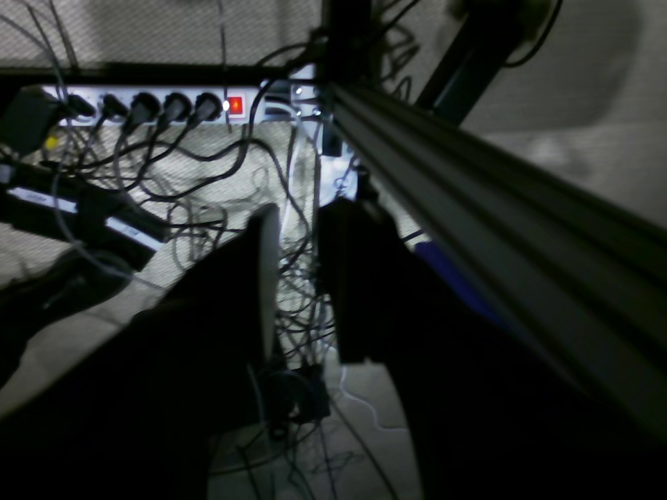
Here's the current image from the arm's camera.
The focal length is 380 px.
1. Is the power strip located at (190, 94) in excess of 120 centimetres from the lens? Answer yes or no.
no
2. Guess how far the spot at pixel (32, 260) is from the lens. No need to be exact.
approx. 64 centimetres
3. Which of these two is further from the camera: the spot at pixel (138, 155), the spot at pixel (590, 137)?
the spot at pixel (590, 137)
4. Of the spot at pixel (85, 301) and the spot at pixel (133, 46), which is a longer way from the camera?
the spot at pixel (85, 301)
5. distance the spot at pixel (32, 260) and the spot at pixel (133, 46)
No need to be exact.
approx. 42 centimetres
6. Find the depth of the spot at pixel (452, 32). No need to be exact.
approx. 56 centimetres
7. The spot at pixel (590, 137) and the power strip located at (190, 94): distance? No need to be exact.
approx. 69 centimetres
